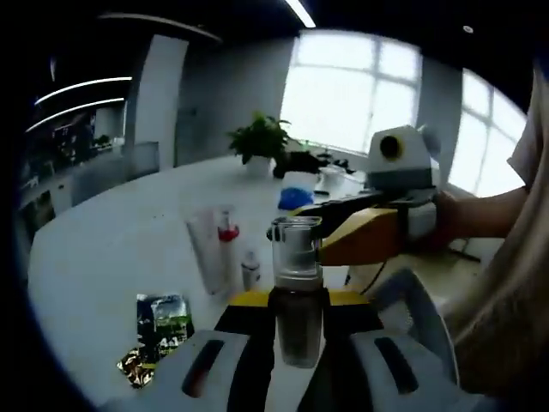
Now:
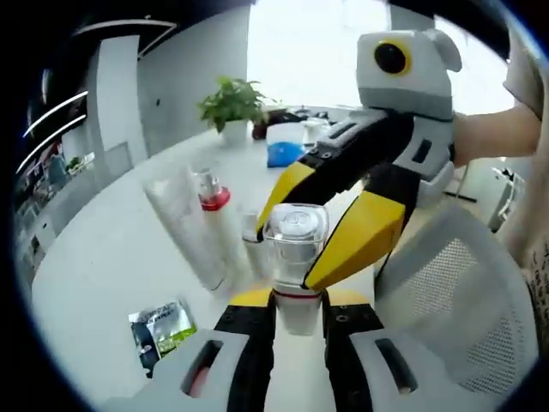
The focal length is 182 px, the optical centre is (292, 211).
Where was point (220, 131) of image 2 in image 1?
[244, 163]
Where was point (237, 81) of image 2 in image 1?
[269, 119]
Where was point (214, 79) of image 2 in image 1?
[251, 105]
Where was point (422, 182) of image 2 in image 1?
moved
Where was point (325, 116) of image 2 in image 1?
[345, 164]
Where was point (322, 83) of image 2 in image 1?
[349, 129]
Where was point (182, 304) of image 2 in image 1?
[184, 298]
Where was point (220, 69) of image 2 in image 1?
[258, 94]
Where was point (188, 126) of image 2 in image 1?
[218, 141]
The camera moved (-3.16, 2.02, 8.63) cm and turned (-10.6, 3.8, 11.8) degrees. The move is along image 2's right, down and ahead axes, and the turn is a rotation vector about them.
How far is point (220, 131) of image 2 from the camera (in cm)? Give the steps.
In image 1: (244, 163)
Lens distortion: too large to triangulate
Estimated depth ≈ 74.2 cm
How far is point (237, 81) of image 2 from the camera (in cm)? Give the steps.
In image 1: (269, 119)
Lens distortion: too large to triangulate
Estimated depth ≈ 73.7 cm
